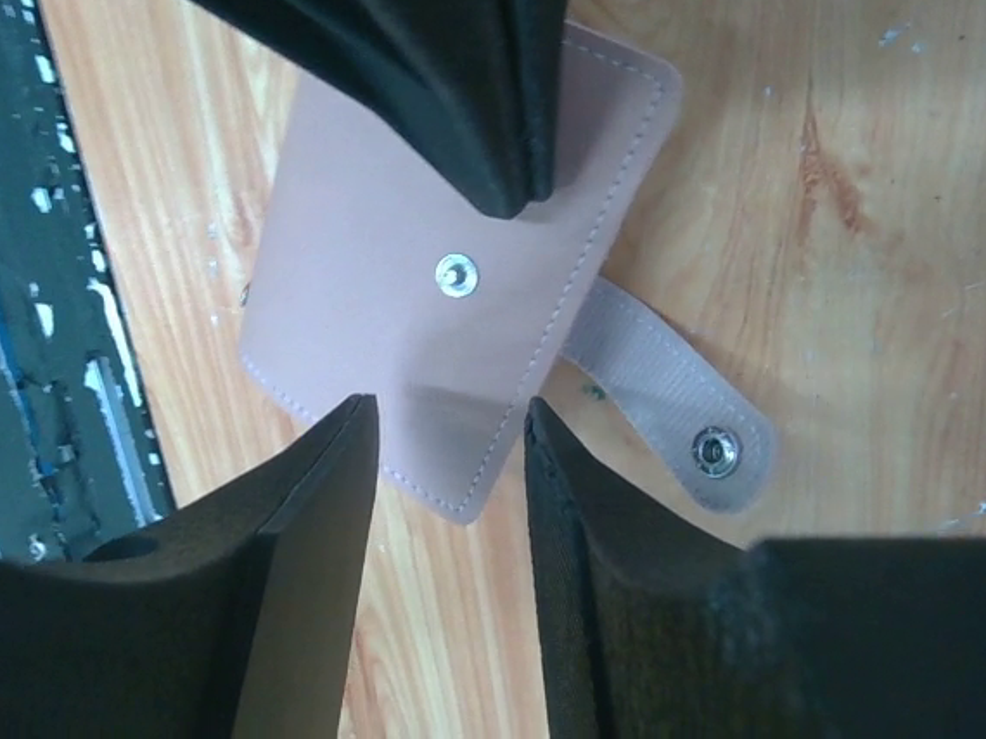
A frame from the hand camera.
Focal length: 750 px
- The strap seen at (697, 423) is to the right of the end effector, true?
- Yes
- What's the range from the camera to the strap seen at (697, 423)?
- 15.9 cm
